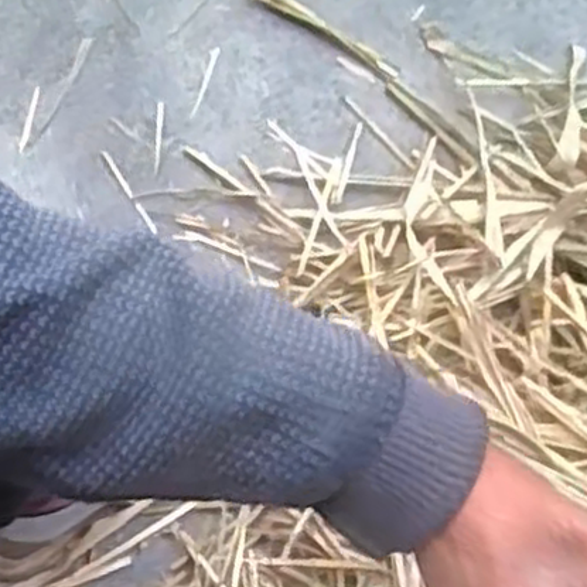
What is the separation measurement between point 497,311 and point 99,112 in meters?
0.45

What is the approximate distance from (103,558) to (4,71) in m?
0.53

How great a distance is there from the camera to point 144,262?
347mm

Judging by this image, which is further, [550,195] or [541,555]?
[550,195]

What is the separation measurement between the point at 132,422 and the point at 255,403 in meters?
0.04

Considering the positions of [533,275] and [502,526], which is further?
[533,275]

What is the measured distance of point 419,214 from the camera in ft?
3.18

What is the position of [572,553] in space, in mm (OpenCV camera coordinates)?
(94, 90, 348)

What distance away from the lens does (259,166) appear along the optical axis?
1.01 meters

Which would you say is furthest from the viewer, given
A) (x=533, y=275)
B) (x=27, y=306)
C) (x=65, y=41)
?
(x=65, y=41)

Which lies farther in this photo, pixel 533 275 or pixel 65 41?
pixel 65 41

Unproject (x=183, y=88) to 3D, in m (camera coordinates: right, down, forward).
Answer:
(-0.118, -0.216, 1.046)

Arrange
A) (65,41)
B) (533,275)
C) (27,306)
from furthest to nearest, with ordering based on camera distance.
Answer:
(65,41) > (533,275) > (27,306)

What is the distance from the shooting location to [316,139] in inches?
41.08

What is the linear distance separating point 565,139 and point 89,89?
19.01 inches

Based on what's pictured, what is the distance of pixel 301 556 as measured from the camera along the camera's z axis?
79.8 centimetres

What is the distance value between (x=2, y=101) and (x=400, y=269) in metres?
0.45

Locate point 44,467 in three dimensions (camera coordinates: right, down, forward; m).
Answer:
(-0.092, 0.065, 0.354)

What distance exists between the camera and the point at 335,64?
3.527 feet

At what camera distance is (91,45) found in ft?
3.47

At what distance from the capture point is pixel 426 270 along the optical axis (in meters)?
0.95

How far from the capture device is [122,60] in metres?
1.05

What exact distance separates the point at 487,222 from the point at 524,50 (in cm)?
25.7
